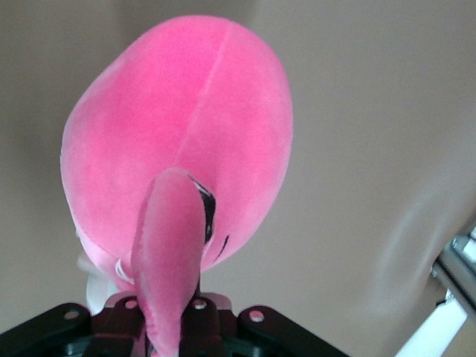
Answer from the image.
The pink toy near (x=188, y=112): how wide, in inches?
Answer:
4.5 in
